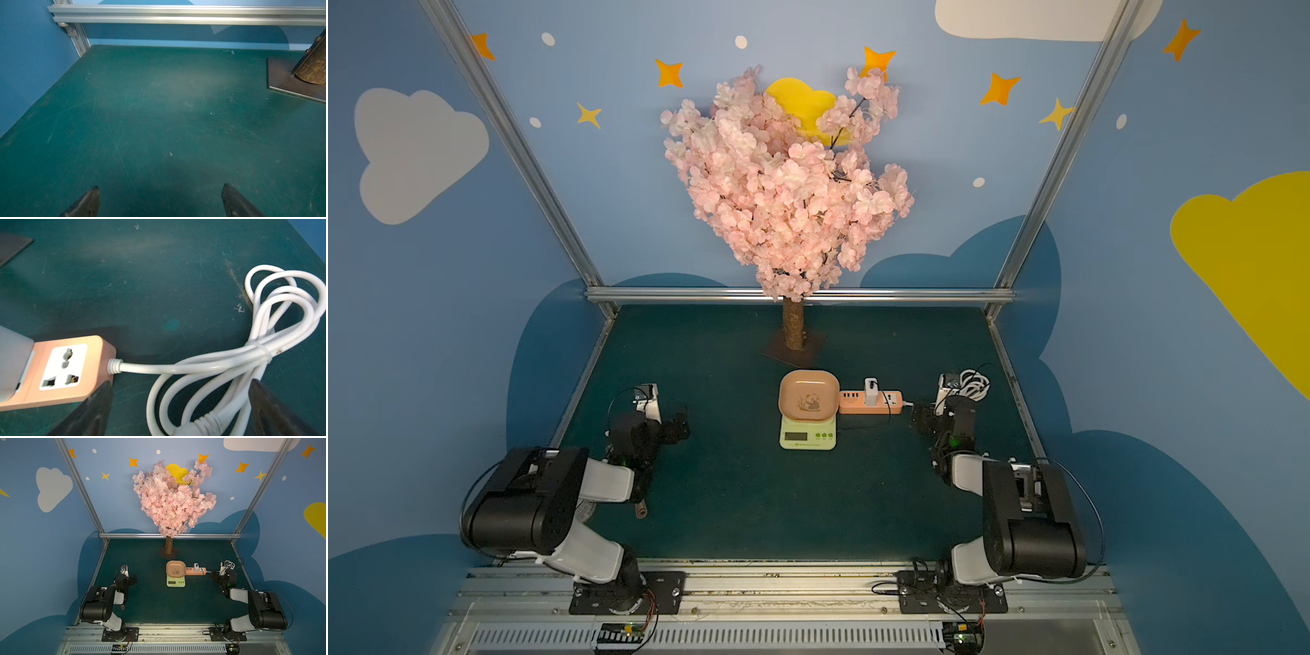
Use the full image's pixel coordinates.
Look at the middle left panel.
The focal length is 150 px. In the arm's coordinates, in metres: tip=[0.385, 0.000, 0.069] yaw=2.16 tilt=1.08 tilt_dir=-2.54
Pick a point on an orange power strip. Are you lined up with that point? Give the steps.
Orange power strip: pixel (68, 365)
Spot straight below the gripper: (179, 400)
Offset right in the image ≈ -0.105 m
Offset up in the image ≈ 0.023 m
Image right, in the arm's axes = (cos(yaw), sin(yaw)) = (cos(2.16), sin(2.16)) = (-0.556, 0.831)
Image up, in the arm's axes = (-sin(yaw), cos(yaw)) = (-0.831, -0.556)
Move = offset right * image right + offset up * image up = -0.105 * (-0.556, 0.831) + 0.023 * (-0.831, -0.556) = (0.039, -0.100) m
New position = tip + move = (0.385, 0.000) + (0.039, -0.100) = (0.424, -0.100) m
Distance to move = sqrt(0.039^2 + (-0.100)^2) = 0.107 m
Lined up (within 0.02 m)? 0.107 >= 0.02, so no
